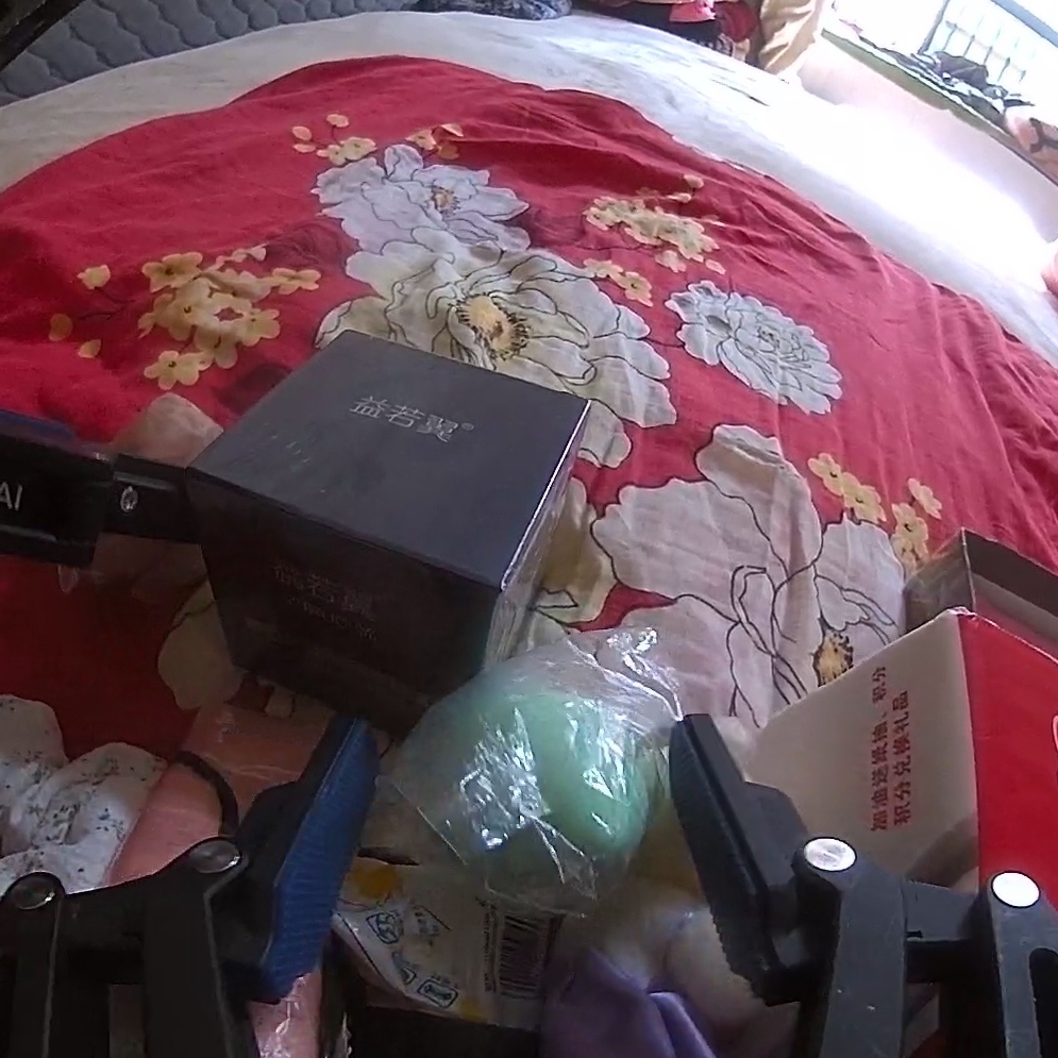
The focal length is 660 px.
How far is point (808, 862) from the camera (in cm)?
7.2
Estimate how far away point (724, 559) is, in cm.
21.8
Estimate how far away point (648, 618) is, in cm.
19.8
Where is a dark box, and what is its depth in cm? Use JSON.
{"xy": [379, 507], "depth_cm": 12.8}
